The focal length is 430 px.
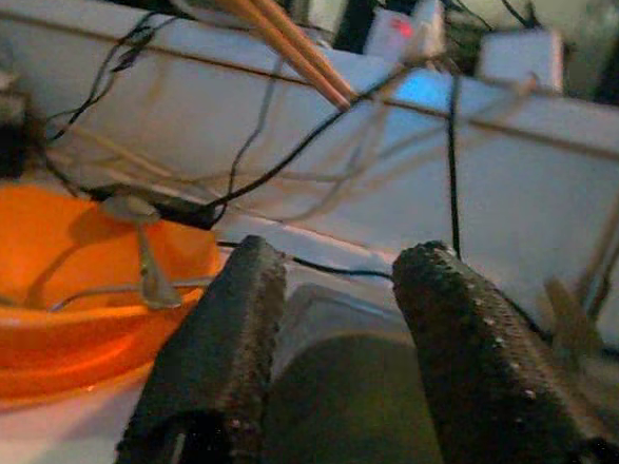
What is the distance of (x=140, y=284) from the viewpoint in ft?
0.702

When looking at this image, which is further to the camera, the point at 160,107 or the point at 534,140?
the point at 160,107

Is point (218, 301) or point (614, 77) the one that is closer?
point (218, 301)

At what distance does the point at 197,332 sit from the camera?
0.067 meters

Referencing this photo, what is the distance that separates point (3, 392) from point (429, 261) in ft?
0.720

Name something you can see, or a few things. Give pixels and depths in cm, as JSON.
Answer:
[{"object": "metal spoon", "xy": [146, 254], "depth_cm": 24.7}]

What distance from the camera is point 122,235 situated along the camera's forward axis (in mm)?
325

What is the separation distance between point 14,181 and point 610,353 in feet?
2.359

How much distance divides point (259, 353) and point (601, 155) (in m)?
0.447

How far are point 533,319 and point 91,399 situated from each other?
40.2 centimetres

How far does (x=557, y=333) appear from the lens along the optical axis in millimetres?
386

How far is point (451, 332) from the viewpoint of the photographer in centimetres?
7.4

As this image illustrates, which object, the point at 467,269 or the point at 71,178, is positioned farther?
the point at 71,178

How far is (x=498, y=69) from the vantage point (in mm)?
376

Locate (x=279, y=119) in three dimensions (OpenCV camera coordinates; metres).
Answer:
(-0.033, -0.125, 0.468)

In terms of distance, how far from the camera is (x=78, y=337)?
206 millimetres

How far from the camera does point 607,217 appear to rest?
1.321 feet

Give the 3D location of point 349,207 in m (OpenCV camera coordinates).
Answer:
(0.045, -0.028, 0.475)
